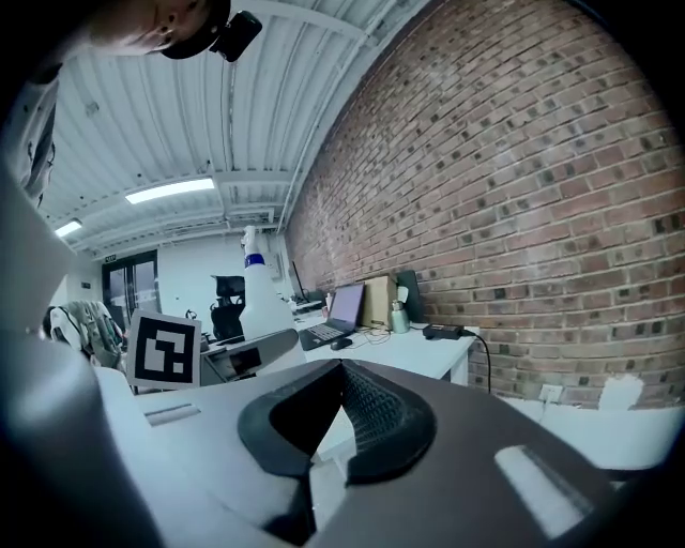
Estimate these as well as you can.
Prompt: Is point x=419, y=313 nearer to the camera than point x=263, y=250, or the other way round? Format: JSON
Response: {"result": "point x=419, y=313"}

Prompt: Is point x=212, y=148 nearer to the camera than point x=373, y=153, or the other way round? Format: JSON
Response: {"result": "point x=373, y=153"}

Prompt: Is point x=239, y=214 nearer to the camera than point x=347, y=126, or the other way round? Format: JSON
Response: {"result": "point x=347, y=126"}

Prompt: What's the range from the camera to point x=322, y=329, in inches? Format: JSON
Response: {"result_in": 35.8}

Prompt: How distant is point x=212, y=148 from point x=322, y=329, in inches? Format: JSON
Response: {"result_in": 88.9}

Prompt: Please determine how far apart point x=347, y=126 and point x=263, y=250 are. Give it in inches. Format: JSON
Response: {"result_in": 113.1}

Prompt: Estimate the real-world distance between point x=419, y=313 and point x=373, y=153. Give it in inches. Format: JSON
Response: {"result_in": 38.4}

